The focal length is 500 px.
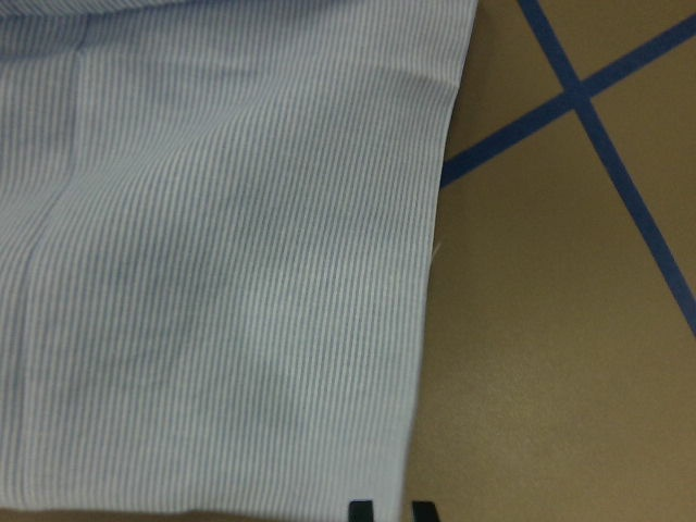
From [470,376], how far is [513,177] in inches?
3.88

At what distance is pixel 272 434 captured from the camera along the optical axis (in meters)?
0.215

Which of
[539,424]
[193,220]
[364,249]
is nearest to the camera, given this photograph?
[193,220]

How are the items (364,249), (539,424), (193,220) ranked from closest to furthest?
(193,220) → (364,249) → (539,424)

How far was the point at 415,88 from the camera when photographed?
23.2 centimetres

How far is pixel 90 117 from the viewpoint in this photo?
0.692ft

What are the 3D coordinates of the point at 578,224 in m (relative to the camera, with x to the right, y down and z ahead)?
(0.114, -0.017, 0.250)

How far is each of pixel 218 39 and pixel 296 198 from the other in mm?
78

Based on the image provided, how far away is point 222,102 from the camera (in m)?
0.215

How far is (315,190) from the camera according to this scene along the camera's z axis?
21.8 cm

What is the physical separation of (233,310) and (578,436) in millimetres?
181

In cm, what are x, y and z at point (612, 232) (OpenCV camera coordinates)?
(13.3, -1.4, 25.4)

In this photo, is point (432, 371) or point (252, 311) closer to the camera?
point (252, 311)

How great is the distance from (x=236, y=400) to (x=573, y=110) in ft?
0.694

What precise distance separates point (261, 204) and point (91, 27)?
0.104 metres

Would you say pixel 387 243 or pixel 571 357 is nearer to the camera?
pixel 387 243

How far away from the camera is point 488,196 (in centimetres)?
24.2

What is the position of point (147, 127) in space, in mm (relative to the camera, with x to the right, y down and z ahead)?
(-86, -56, 213)

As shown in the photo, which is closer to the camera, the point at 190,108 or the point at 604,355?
the point at 190,108

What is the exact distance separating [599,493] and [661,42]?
0.764 feet

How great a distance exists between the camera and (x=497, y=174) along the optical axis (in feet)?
0.797

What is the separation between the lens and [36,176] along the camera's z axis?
20.8 cm

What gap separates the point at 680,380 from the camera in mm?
261
